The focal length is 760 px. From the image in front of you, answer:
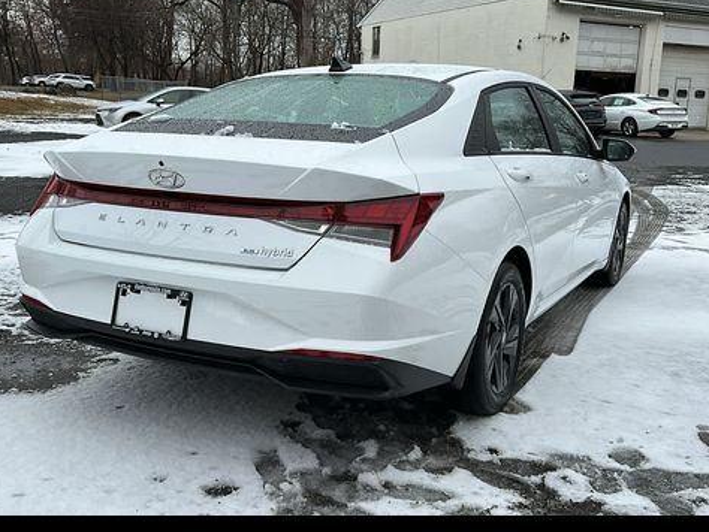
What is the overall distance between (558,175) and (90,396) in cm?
262

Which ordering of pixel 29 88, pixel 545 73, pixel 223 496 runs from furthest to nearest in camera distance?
pixel 29 88
pixel 545 73
pixel 223 496

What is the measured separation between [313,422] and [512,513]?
0.99 meters

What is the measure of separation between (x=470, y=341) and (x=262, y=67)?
71563 mm

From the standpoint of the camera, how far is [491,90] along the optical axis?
12.1 feet

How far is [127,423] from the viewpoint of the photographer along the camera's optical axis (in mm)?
3208

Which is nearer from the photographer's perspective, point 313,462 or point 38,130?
point 313,462

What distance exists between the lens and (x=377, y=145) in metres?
2.80

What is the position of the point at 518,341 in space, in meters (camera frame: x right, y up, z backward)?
(0.77, -0.36, -3.60)

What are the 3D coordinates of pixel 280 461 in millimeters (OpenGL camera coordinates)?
(-284, -748, -2933)

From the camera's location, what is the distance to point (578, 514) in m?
2.64

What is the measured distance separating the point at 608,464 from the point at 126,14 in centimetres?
6572

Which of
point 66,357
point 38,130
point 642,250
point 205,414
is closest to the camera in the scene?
point 205,414

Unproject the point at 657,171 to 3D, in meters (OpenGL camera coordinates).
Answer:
(5.93, 1.86, -14.86)

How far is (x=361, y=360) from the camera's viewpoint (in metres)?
2.62

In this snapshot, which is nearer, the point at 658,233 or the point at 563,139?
the point at 563,139

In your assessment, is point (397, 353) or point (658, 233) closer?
point (397, 353)

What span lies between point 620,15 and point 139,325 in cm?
3025

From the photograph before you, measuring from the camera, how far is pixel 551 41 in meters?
28.4

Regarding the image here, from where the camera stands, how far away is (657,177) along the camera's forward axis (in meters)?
13.8

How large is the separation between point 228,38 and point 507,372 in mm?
57809

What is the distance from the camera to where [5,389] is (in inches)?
139

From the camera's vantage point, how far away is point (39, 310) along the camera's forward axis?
122 inches
